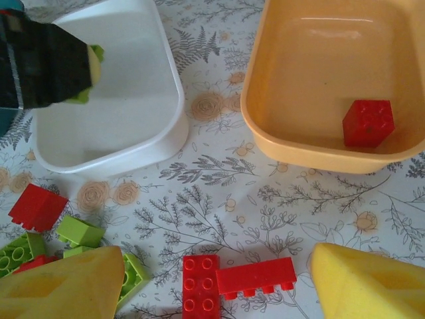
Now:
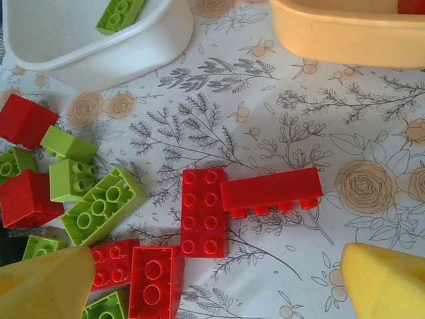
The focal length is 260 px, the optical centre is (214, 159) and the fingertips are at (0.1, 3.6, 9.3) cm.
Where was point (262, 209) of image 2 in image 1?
[250, 292]
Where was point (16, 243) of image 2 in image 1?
out of view
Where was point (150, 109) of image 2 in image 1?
[152, 197]
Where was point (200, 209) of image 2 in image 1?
[198, 292]
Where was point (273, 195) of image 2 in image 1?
[259, 280]
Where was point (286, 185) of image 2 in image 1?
[269, 272]
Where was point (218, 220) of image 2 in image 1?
[214, 301]
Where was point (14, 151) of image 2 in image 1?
[27, 236]
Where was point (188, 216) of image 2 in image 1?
[188, 299]
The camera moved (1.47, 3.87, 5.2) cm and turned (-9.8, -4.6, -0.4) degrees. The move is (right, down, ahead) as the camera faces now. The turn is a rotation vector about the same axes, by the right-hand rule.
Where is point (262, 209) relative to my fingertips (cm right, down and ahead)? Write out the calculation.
In image 1: (250, 292)
Lens distortion: small
Without the rotation = (250, 292) rotated by (9.8, 4.6, 0.4) degrees = (268, 242)
Parallax in y = 242 - 209 = 33 px
Pixels from centre = 242 - 159 = 83 px
Depth = (focal length * move down - pixels from centre * move ahead) / parallax = (260 * 3.87 - 83 * 5.2) / 33 = (1006.2 - 431.6) / 33 = 574.6 / 33 = 17.4 cm
Right of the camera = (x - centre x) * depth / focal length = (262 - 214) * 17.4 / 260 = 3.2 cm
Down from the camera = (y - centre y) * depth / focal length = (209 - 159) * 17.4 / 260 = 3.3 cm
Offset = (right, down, depth) - fingertips = (3.2, 3.3, 17.4) - (0.1, 3.6, 9.3) = (3.1, -0.3, 8.1) cm
If I closed now, would that point be between the fingertips? no
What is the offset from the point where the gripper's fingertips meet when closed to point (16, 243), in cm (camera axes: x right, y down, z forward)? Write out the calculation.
In image 1: out of view, so can't triangulate
Estimated depth: about 21.9 cm
Right of the camera: about -16.9 cm
Down from the camera: about 7.2 cm
Offset = (right, down, depth) - fingertips = (-16.9, 7.2, 21.9) - (0.1, 3.6, 9.3) = (-17.0, 3.6, 12.6) cm
If I closed now, would that point be between the fingertips? no
